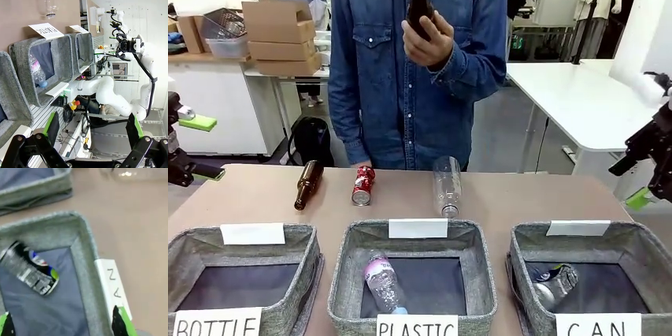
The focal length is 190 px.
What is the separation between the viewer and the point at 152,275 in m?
0.422

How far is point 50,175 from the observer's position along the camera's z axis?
41.1cm

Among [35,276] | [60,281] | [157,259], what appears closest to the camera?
[35,276]

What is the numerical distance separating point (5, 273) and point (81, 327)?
0.192 m

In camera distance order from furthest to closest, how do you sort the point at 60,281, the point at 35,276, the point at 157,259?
the point at 157,259 → the point at 60,281 → the point at 35,276

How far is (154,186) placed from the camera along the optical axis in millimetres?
459

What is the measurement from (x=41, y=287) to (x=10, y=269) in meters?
0.067

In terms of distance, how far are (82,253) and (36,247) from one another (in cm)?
9.3

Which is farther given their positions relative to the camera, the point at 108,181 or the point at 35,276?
the point at 108,181

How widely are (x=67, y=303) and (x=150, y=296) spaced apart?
18.5 cm

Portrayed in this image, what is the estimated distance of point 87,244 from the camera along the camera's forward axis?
1.120ft

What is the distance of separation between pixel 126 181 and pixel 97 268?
259 mm

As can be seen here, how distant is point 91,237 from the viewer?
1.025 ft

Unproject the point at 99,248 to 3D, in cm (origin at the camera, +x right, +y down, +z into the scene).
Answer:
(3.2, -0.6, 41.2)

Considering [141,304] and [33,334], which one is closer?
[33,334]

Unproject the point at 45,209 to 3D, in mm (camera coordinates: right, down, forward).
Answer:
(-80, -92, 406)

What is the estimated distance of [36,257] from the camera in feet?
1.152

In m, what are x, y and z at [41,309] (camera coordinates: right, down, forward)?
(-0.084, 0.116, 0.371)

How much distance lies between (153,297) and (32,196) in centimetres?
33.2

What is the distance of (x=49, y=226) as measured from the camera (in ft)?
1.167

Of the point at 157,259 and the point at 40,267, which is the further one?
the point at 157,259

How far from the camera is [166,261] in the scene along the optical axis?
433mm

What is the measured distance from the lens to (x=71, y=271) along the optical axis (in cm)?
39.0
